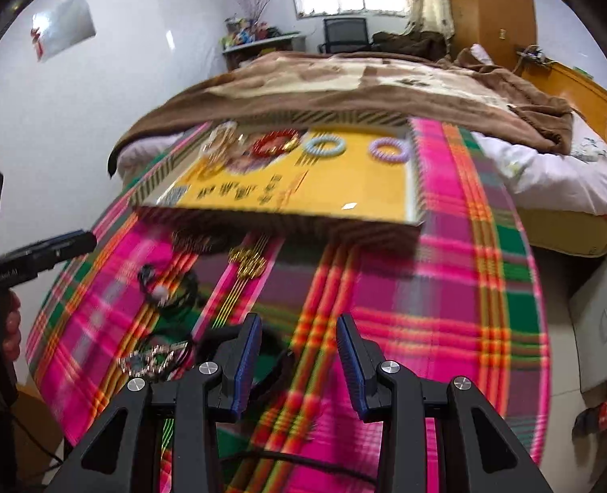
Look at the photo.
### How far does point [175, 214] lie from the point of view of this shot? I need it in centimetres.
23.1 centimetres.

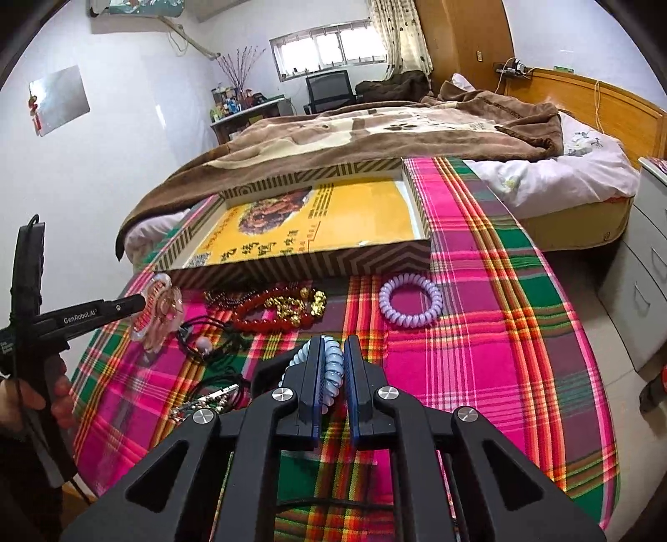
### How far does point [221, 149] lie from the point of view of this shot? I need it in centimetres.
92.0 centimetres.

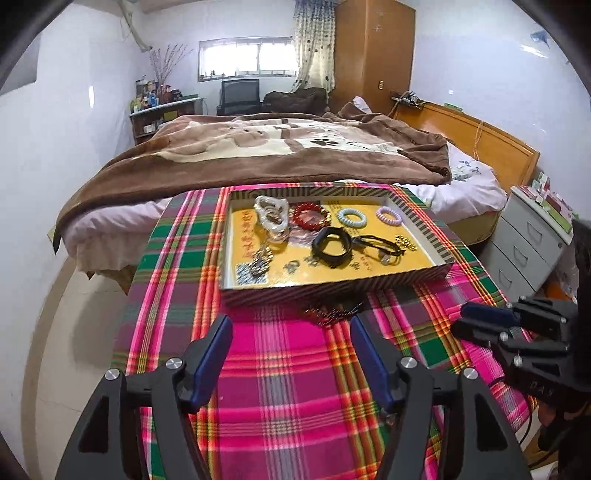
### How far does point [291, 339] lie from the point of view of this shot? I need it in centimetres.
22.6 centimetres.

